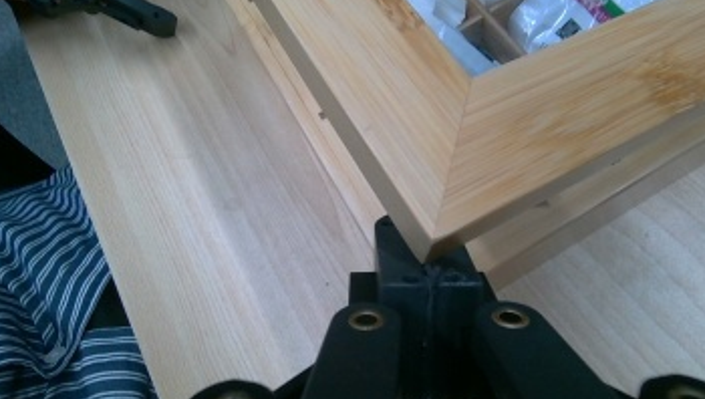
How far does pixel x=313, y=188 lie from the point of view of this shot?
9.4 in

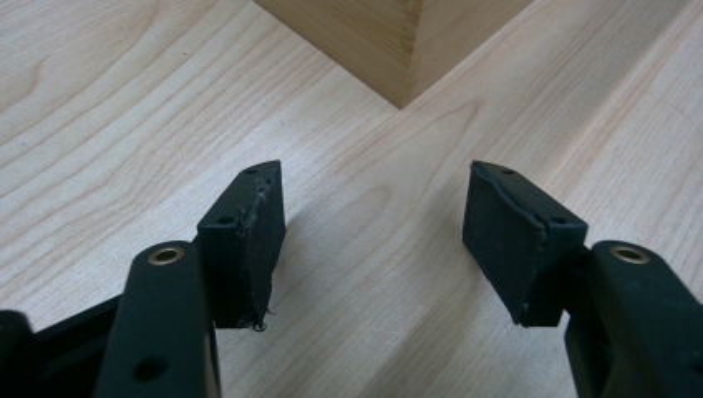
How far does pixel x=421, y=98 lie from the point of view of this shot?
5.2 in

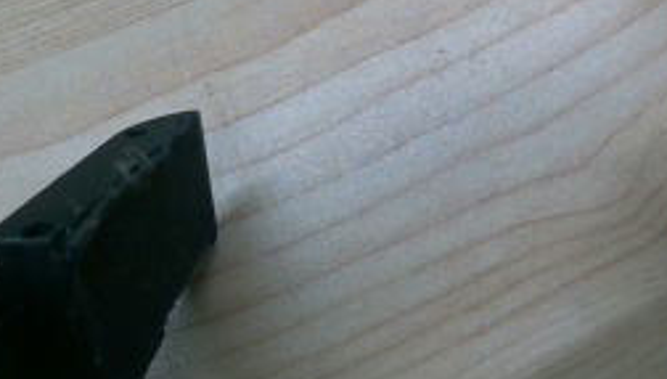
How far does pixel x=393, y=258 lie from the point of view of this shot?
3.8 in

